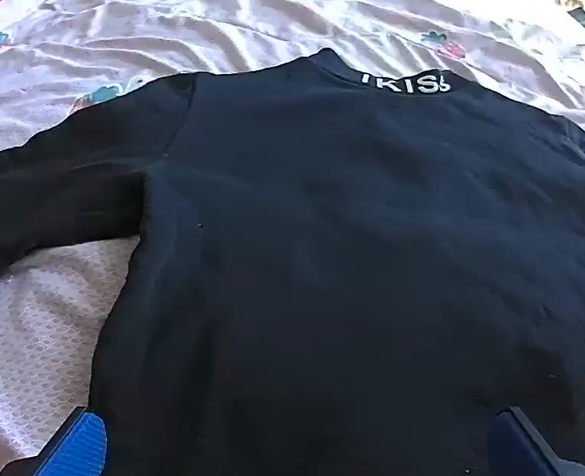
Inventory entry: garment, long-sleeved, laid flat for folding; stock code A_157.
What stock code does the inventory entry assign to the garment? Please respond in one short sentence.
The stock code of the garment is A_157.
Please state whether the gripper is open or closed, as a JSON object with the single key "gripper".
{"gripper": "open"}
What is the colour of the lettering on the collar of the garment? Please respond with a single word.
White
How much more remote from the camera is the spot at (394, 47) than the spot at (205, 164)? (in cm) A rough figure will do.
19 cm
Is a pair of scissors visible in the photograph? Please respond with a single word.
No
